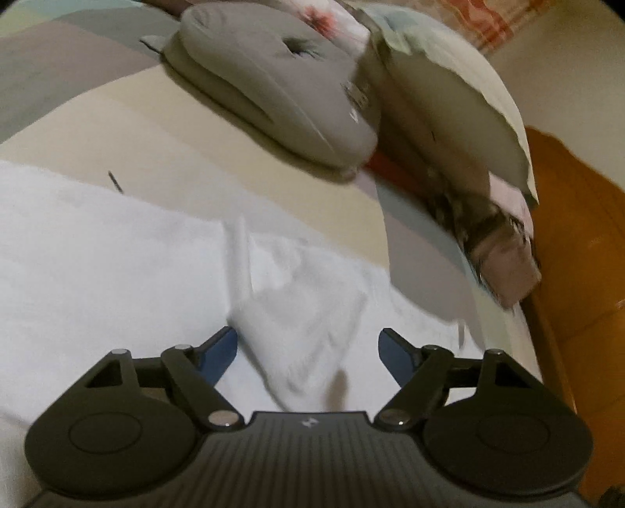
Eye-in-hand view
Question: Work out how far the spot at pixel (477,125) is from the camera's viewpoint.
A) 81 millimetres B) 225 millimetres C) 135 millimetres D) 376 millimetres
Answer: D

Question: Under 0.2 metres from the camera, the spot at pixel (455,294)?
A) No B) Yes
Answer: A

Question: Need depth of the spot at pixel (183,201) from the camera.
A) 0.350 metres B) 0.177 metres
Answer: B

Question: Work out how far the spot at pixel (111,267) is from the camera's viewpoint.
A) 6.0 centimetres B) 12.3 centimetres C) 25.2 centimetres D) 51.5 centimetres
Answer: B

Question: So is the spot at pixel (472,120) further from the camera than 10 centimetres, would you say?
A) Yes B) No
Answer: A

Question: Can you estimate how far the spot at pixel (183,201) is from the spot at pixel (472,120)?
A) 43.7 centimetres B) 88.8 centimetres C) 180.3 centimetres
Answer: A

